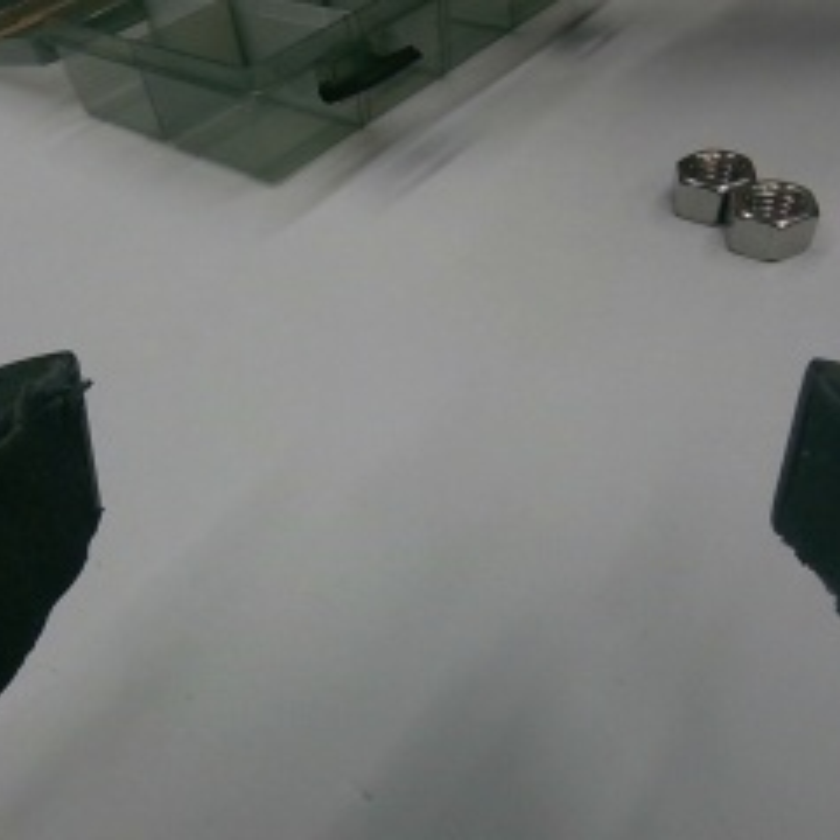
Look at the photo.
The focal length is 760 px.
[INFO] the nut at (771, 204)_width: 22 mm
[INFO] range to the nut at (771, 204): 207 mm
